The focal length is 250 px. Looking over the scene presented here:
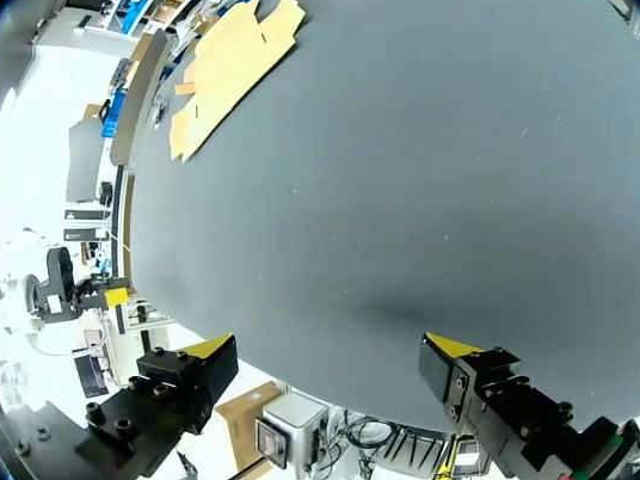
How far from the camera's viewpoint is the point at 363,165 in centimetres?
21.1

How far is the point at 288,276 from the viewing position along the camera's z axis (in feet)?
0.837

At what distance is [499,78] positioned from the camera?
13.9 centimetres

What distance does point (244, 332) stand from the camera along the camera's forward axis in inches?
11.72

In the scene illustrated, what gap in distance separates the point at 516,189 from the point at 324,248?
0.568 feet

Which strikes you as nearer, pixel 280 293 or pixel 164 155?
pixel 280 293

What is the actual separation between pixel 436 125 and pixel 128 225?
161.2 centimetres

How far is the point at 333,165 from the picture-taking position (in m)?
0.229

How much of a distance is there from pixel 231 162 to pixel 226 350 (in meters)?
0.283

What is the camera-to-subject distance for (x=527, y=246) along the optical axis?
0.444 ft

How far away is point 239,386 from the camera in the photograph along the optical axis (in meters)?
1.492

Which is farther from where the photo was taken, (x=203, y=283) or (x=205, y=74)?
(x=205, y=74)

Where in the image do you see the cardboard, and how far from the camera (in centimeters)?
(227, 66), 36.2 centimeters

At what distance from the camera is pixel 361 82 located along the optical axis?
21.4cm

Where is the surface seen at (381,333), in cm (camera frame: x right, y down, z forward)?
(5.2, 7.9, 19.8)

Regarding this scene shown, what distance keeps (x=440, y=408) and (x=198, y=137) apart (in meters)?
0.503

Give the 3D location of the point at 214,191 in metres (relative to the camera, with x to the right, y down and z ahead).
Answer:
(-0.154, -0.072, 0.341)

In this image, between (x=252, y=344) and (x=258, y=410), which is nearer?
(x=252, y=344)
